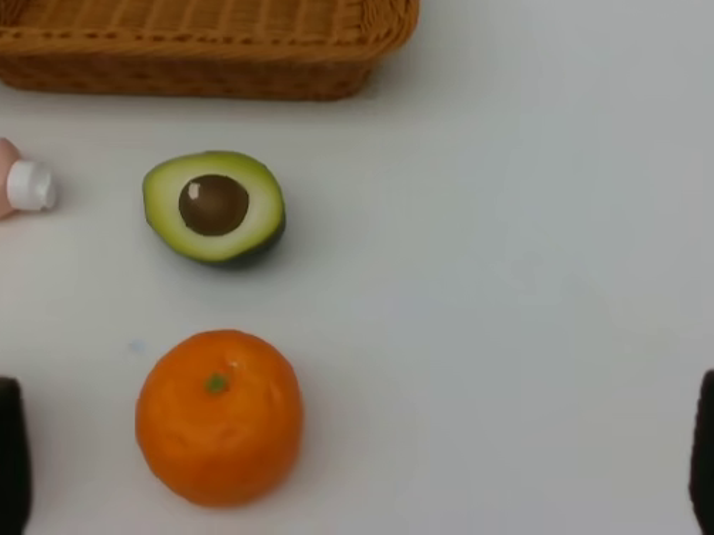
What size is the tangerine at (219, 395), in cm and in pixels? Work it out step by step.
Physical size ≈ 7.2 cm
Endpoints: (219, 331), (219, 505)
Size in the image = 505 - 331 = 174 px
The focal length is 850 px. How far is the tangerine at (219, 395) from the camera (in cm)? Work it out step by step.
Distance = focal length · physical size / size in the image = 850 · 7.2 / 174 = 35.2 cm
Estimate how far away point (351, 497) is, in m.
0.376
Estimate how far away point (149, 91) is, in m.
0.533
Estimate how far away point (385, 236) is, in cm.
46.9
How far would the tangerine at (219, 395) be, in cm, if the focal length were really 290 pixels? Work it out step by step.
Distance = focal length · physical size / size in the image = 290 · 7.2 / 174 = 12.0 cm
